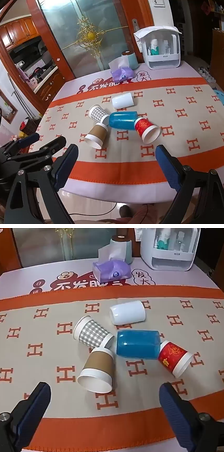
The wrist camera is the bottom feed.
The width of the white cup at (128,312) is 6.2 cm.
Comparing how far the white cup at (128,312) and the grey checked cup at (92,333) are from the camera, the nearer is the grey checked cup.
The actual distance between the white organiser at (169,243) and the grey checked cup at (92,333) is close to 58.2 cm.
